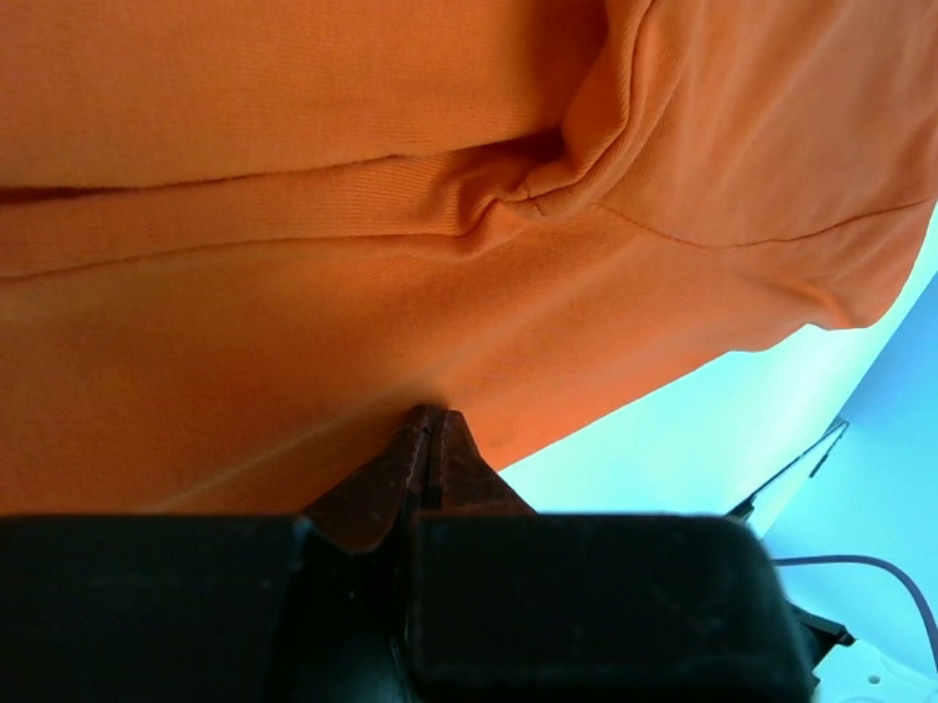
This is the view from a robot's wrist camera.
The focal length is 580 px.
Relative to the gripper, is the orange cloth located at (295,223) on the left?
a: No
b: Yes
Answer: b: Yes
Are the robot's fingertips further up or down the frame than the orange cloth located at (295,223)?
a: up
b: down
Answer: b: down
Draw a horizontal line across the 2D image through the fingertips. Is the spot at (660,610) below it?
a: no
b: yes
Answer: b: yes
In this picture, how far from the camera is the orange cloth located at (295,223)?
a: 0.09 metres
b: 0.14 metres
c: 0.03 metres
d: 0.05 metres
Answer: a: 0.09 metres
